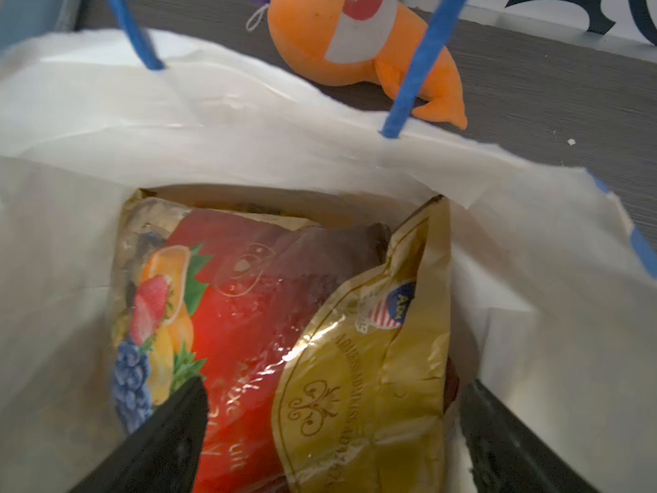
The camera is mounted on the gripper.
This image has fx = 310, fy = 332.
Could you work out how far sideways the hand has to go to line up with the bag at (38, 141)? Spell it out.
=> twelve centimetres to the left
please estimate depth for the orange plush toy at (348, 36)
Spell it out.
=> twenty-eight centimetres
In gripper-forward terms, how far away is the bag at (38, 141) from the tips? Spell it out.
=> six centimetres
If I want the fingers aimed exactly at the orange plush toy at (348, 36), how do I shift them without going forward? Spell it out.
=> one centimetre to the right / ten centimetres up
